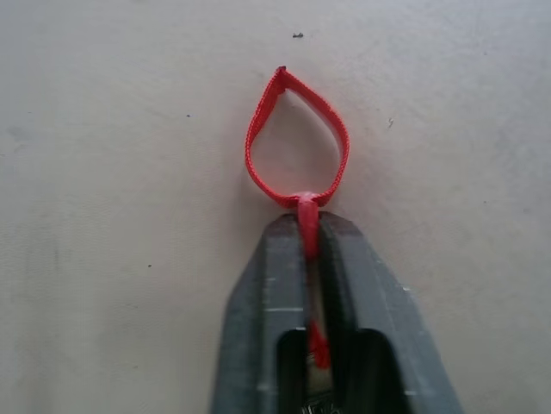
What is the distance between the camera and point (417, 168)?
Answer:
10.2 centimetres
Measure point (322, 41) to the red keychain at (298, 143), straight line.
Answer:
3.5 centimetres
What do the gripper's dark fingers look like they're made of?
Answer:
Dark grey plastic or rubber
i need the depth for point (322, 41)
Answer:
11.2 centimetres
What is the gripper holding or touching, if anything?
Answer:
A red looped strap or ribbon
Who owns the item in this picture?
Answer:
Can't tell from the photo
